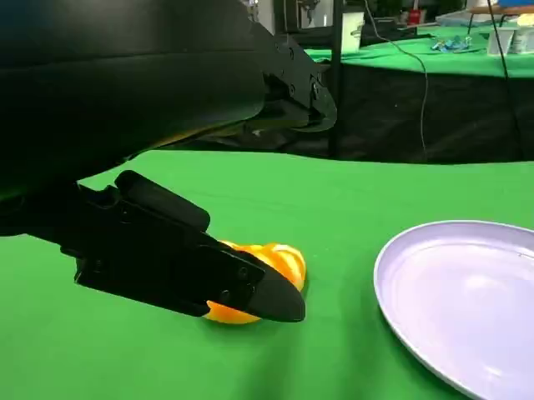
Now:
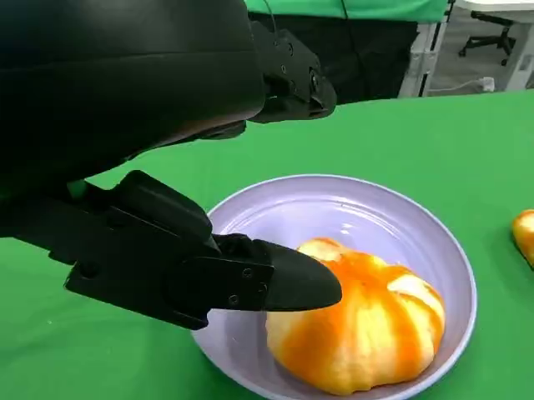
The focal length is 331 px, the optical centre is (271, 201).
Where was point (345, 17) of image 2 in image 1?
[504, 75]
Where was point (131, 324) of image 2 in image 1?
[330, 320]
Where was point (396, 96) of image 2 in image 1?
out of view
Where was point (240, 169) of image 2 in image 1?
[409, 210]
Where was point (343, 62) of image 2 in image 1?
[496, 119]
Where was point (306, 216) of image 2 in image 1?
[484, 260]
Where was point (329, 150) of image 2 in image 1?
[498, 204]
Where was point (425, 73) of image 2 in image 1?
out of view
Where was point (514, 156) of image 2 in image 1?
out of view
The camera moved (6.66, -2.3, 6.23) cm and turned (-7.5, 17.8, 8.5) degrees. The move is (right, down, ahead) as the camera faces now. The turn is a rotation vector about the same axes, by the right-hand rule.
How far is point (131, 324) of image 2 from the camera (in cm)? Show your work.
In image 1: (330, 320)
Lens distortion: small
Corrected for the turn = (330, 320) rotated by (7.5, -17.8, -8.5) degrees = (239, 270)
Shift in x = 239 - 131 = 108 px
Pixels from centre = 239 - 271 = -32 px
Depth = (focal length * move right - pixels from centre * move ahead) / shift = (331 * 6.66 - (-32) * 6.23) / 108 = (2204.46 - (-199.36)) / 108 = 2403.82 / 108 = 22.3 cm
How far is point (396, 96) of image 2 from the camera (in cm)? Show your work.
In image 1: out of view, so can't triangulate
Estimated depth: about 95.5 cm
